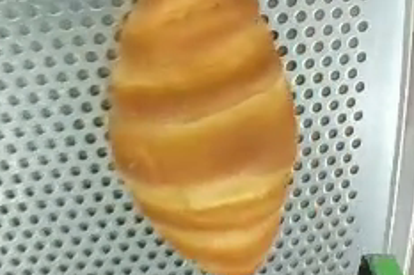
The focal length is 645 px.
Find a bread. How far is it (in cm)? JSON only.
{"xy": [201, 102], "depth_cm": 21.6}
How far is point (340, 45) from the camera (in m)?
0.265
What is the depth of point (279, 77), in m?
0.227
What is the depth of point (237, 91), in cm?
21.7
